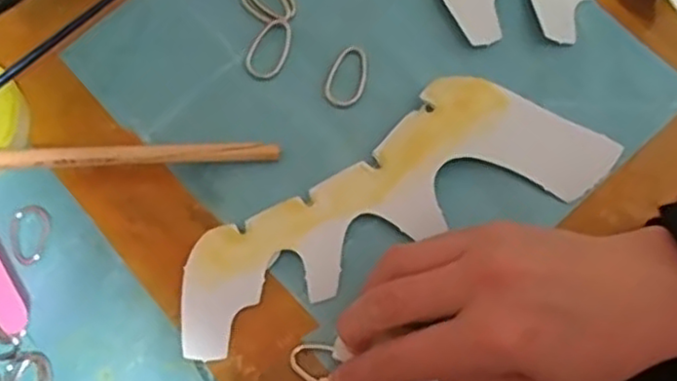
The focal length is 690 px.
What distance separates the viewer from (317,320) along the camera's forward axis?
33.0 cm

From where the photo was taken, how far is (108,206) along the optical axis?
1.132 feet

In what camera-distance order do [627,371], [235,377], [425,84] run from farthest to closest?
[425,84] > [235,377] > [627,371]

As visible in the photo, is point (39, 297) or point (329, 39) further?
point (329, 39)

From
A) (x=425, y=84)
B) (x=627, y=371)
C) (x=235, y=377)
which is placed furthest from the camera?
(x=425, y=84)

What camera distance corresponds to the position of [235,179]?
0.350m

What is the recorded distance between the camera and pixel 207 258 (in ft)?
1.080

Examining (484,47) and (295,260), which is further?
(484,47)

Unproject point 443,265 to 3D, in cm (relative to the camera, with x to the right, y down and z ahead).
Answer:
(4.3, 3.1, 28.2)

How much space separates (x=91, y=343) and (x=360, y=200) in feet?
0.482

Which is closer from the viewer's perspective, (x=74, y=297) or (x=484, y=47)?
(x=74, y=297)

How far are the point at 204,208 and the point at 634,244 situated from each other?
0.201 meters

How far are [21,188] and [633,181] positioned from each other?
1.018 ft

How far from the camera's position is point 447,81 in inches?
14.07

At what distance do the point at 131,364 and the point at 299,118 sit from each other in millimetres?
147

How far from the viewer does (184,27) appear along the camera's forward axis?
1.230 ft

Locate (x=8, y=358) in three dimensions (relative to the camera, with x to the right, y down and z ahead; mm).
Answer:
(-158, 80, 324)

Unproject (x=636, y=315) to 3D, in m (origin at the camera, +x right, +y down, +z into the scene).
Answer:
(0.117, 0.049, 0.275)

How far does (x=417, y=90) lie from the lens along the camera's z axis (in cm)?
36.1

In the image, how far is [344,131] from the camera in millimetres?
356

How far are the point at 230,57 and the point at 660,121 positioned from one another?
226 mm

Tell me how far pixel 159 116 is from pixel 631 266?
23.8cm

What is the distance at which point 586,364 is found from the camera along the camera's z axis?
276 mm
